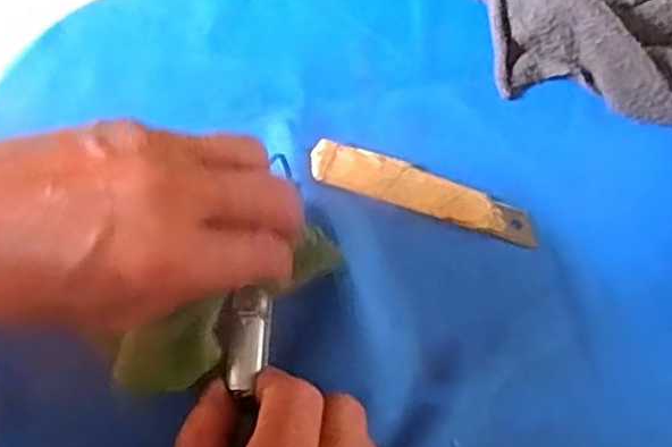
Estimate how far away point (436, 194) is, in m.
0.343
